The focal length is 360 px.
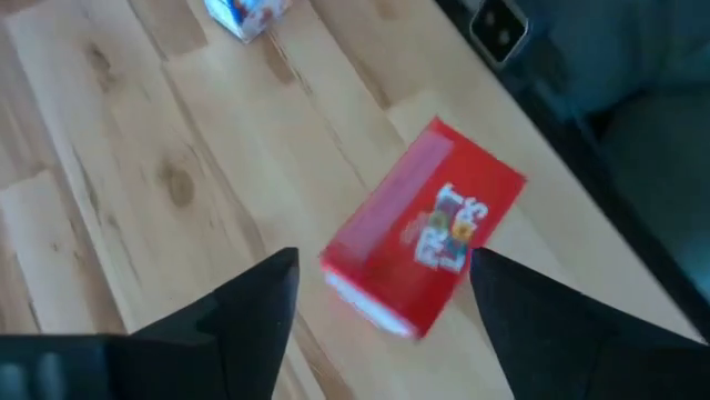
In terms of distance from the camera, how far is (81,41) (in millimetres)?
280

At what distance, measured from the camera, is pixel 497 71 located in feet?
0.912

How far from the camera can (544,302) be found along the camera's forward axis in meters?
0.073

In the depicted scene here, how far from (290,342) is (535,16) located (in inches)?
10.39

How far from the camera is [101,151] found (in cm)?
25.5

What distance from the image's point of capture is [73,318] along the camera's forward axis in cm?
22.2

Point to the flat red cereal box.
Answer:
(427, 227)

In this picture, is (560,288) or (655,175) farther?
(655,175)

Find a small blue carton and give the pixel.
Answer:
(246, 15)

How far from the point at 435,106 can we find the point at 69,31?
0.968 feet

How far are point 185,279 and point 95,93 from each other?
16.1 cm

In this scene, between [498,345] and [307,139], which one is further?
[307,139]

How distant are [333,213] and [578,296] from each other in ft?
0.602

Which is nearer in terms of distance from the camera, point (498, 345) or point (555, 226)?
point (498, 345)

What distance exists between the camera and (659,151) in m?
0.263

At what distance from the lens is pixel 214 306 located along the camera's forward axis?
0.221 ft

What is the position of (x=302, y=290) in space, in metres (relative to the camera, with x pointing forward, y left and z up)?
(0.232, 0.036, -0.056)

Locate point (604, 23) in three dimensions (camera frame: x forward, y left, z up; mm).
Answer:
(244, -169, 123)

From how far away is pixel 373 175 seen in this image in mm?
256
